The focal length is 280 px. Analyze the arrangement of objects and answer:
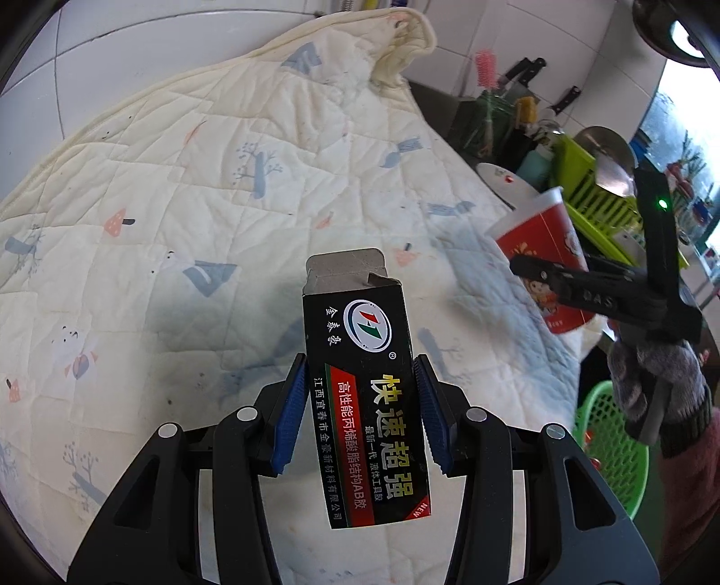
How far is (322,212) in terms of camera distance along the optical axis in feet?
0.962

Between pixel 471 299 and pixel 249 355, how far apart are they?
0.690ft

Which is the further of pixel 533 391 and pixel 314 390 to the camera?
pixel 533 391

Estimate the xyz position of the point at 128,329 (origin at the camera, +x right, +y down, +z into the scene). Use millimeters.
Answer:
(-185, 30, 160)

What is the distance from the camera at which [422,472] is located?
9.2 cm

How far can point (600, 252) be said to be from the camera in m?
0.468

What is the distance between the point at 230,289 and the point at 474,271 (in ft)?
0.813

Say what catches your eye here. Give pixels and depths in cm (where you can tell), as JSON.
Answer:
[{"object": "cream quilt", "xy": [203, 180], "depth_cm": 22.1}, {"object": "green basket", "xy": [617, 450]}, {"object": "black glue box", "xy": [365, 383], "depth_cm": 10.4}, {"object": "cup", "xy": [556, 238], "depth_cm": 18.1}]

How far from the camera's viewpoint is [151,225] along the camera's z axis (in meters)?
0.193

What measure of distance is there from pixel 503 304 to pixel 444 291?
73 mm

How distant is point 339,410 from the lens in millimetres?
100

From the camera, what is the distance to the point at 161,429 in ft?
0.200

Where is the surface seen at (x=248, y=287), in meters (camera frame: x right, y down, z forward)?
(-0.094, -0.002, 0.217)

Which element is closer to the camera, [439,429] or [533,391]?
[439,429]

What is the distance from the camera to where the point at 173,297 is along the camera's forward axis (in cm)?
18.8

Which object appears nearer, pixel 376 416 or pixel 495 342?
pixel 376 416

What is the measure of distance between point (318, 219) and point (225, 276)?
0.117 metres

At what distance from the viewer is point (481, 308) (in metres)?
0.261
